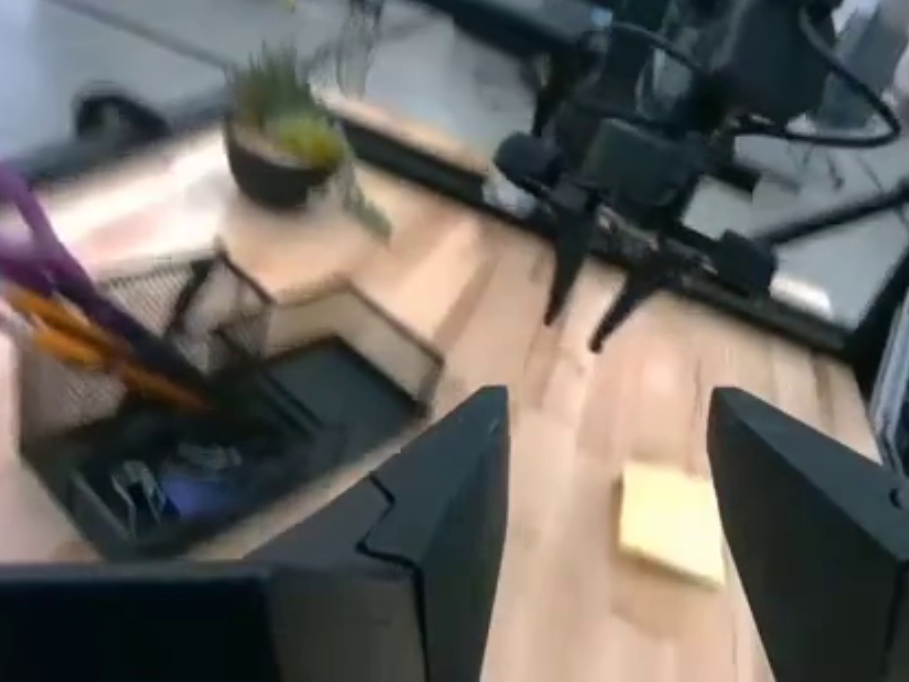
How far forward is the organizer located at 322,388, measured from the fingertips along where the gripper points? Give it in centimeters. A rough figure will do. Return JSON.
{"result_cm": 31}
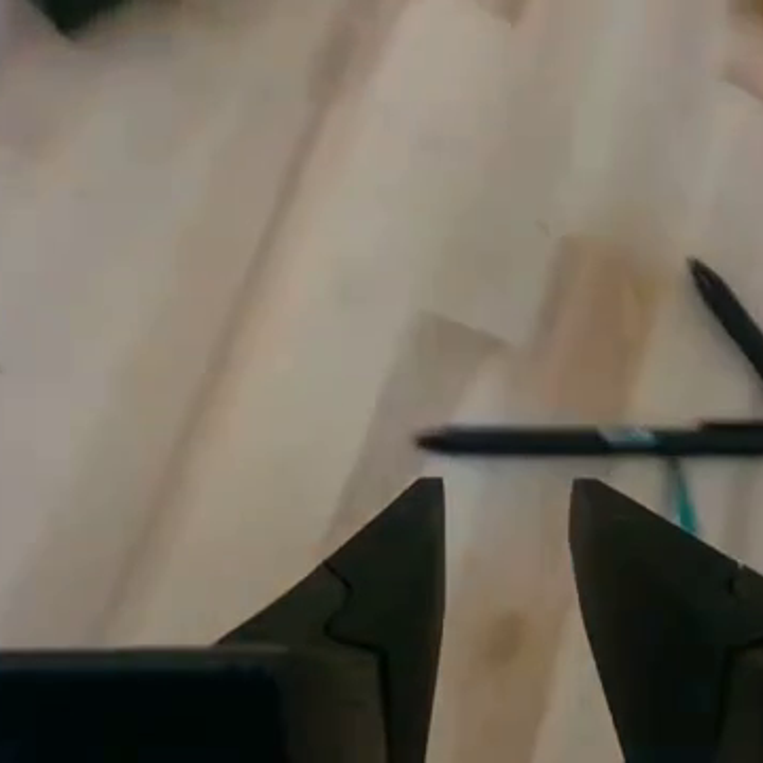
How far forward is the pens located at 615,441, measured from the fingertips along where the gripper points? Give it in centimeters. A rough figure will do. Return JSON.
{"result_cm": 13}
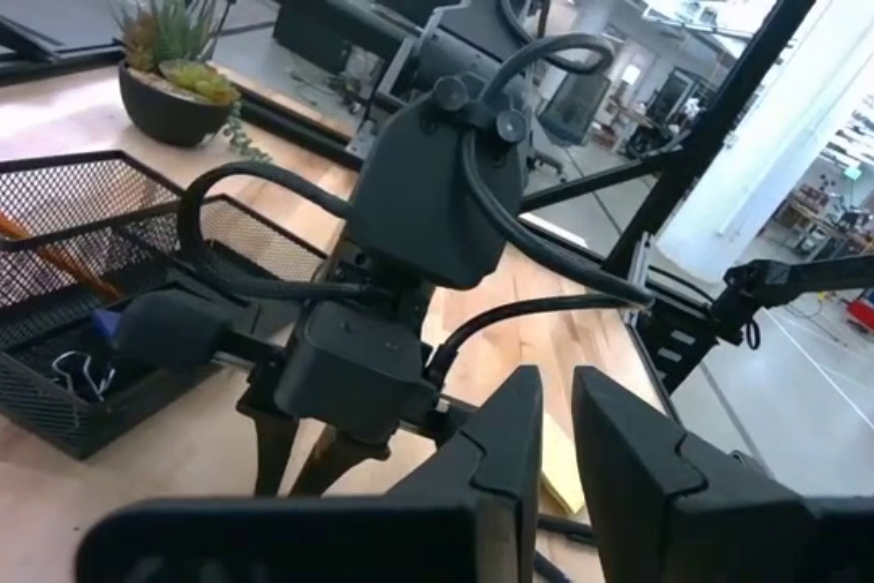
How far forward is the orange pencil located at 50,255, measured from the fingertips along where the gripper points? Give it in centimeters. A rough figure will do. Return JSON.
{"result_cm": 19}
